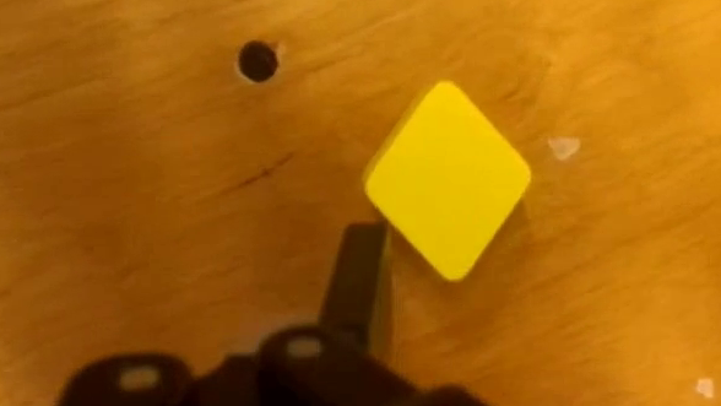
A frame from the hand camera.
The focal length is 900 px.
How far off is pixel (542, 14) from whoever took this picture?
0.207 m.
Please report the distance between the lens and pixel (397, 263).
0.209 m.
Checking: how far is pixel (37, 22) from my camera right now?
0.207 m.
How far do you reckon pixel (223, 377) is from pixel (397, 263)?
0.093 m.
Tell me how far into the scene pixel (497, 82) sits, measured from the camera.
0.207 m.
